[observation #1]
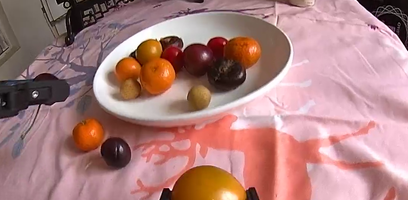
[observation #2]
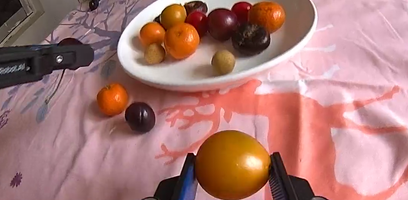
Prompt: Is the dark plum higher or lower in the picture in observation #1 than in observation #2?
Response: lower

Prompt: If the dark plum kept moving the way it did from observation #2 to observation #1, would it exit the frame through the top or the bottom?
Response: the bottom

